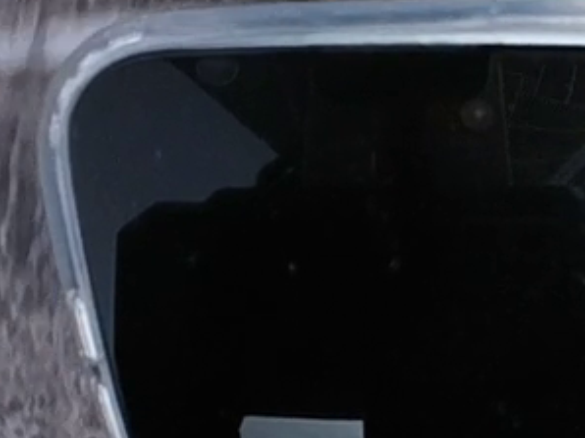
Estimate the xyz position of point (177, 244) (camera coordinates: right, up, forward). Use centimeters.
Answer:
(-1.3, -0.3, 7.4)

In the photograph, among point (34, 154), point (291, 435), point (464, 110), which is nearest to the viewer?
point (464, 110)

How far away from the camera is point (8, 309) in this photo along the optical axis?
0.11 m

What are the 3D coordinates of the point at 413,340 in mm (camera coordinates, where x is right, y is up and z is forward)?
(13, -14, 74)

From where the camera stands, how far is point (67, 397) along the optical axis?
11.6cm

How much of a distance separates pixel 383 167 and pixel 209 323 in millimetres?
28

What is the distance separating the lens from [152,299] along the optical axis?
0.255ft

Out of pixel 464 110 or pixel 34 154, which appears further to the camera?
pixel 34 154

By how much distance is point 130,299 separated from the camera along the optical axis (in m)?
0.08

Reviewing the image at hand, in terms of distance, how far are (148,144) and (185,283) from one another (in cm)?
1.7

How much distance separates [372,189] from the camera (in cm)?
6.7

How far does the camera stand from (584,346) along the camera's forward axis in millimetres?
71

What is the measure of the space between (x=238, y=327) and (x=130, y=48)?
0.03 m

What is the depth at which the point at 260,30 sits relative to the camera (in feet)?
0.21

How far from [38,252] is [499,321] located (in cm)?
7.5

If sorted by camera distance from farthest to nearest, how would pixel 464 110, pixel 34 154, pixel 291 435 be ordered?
pixel 34 154, pixel 291 435, pixel 464 110

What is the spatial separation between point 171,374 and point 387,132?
0.04m

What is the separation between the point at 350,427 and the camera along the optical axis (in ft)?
0.26

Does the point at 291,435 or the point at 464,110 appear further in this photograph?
the point at 291,435

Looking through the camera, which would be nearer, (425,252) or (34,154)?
(425,252)

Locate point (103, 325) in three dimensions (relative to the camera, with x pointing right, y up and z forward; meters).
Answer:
(-0.023, -0.013, 0.080)

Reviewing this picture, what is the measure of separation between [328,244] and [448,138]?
0.057 feet

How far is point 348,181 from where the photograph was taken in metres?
0.07
